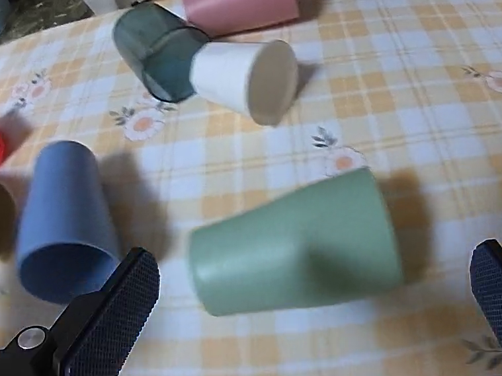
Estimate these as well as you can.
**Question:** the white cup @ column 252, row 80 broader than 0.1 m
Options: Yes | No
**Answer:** No

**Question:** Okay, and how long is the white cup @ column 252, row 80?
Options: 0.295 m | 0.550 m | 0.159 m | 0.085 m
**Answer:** 0.085 m

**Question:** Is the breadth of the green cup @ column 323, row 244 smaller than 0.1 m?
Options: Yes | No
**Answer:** Yes

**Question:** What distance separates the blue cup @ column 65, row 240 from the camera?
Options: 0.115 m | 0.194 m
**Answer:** 0.194 m

